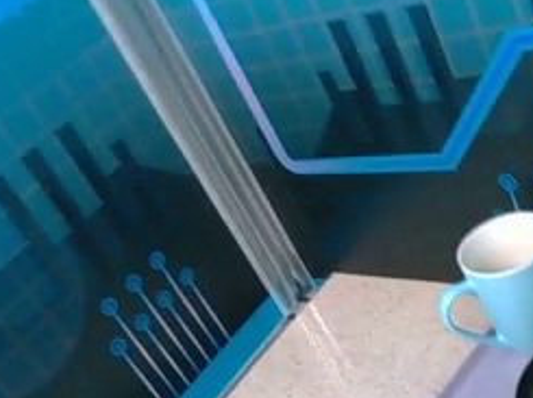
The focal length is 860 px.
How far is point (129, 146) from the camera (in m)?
0.873
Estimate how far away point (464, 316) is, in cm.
80.8
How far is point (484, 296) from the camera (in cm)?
70.3
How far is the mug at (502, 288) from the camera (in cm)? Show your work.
True size ≈ 11.2 cm
Edge pixels: (486, 222), (518, 349)
Apparent size = √((518 − 486)² + (349 − 222)²) = 131 px
Depth = focal length × true size ÷ apparent size = 860 × 11.2 ÷ 131 = 73.5 cm
